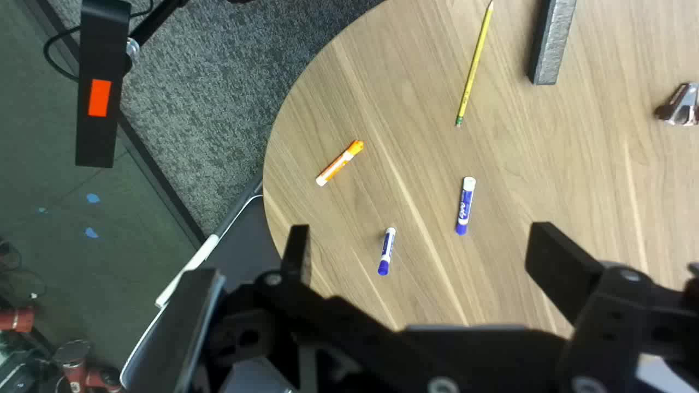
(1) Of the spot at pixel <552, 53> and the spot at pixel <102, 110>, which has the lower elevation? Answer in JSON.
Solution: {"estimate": "spot at pixel <552, 53>"}
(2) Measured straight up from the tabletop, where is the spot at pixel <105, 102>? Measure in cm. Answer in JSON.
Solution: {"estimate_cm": 34.2}
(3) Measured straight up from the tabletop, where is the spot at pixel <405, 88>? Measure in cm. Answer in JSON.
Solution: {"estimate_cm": 0.0}
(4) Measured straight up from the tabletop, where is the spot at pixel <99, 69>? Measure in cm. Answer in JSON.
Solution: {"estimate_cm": 34.5}
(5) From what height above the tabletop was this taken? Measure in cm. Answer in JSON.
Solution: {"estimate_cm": 63.2}
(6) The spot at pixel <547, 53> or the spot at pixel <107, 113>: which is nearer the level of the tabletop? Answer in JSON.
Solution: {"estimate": "spot at pixel <547, 53>"}
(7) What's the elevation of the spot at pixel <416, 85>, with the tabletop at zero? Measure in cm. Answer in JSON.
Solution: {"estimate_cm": 0.0}
